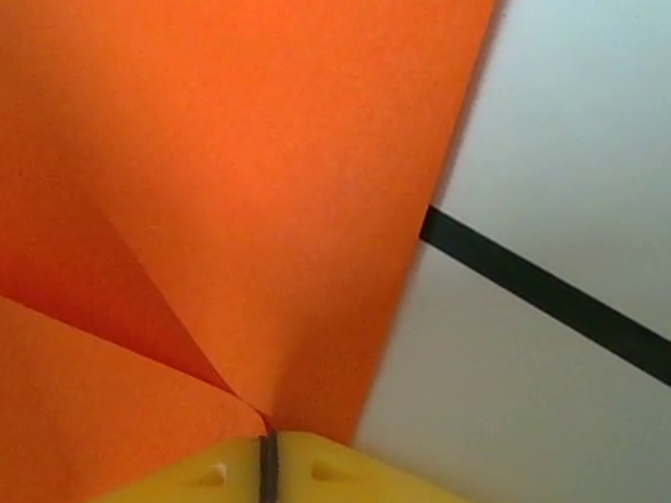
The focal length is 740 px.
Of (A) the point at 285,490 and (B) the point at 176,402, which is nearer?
(A) the point at 285,490

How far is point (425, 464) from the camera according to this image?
9.0 cm

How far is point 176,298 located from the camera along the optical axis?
0.101 meters

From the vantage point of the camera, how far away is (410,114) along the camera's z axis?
0.082m

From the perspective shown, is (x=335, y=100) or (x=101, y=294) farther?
(x=101, y=294)

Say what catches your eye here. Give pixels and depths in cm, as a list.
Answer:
- paper (219, 86): 9.2 cm

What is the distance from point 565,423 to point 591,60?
37 mm

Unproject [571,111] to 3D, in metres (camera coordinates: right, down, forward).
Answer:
(0.023, -0.014, 0.076)

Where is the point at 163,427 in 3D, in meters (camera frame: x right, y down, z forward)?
(-0.025, 0.025, 0.105)

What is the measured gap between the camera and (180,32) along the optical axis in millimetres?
93

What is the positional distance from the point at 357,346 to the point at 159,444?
0.036 m

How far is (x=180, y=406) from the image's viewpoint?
0.103 m

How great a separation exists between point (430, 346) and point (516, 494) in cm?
1.8

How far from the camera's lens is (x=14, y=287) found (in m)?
0.116

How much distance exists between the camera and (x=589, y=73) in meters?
0.075

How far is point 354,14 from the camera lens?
8.3 centimetres

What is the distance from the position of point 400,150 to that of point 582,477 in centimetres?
3.9
